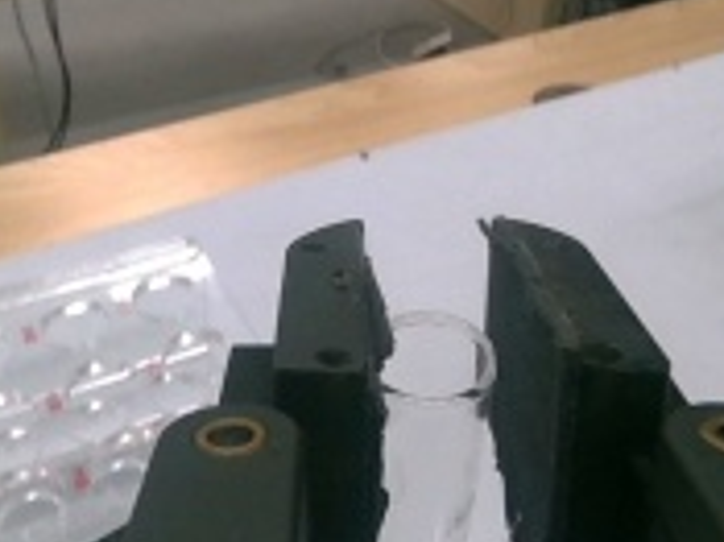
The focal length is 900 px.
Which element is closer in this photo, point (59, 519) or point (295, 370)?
point (295, 370)

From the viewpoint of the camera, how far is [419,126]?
0.486m

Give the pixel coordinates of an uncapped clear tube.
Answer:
(424, 506)

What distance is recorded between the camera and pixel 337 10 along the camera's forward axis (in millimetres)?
2215

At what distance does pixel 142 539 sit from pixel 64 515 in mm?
133

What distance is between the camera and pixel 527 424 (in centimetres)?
9.1

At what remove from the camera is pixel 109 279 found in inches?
9.35

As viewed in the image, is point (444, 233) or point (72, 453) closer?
point (72, 453)

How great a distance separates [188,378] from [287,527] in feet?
0.508

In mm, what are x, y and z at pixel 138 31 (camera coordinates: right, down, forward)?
(-522, -558, 2085)

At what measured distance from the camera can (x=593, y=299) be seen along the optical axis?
90mm

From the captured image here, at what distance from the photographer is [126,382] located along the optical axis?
211mm

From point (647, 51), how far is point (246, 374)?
1.733ft

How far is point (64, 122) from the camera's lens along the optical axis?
169.1cm

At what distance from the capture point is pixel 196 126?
47.8cm

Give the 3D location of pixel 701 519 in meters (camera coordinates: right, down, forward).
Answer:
(0.025, 0.018, 0.067)

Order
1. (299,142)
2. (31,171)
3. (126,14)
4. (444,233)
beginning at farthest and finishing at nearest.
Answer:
(126,14) → (299,142) → (31,171) → (444,233)

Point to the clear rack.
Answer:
(59, 399)

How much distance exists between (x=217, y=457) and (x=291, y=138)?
410 mm
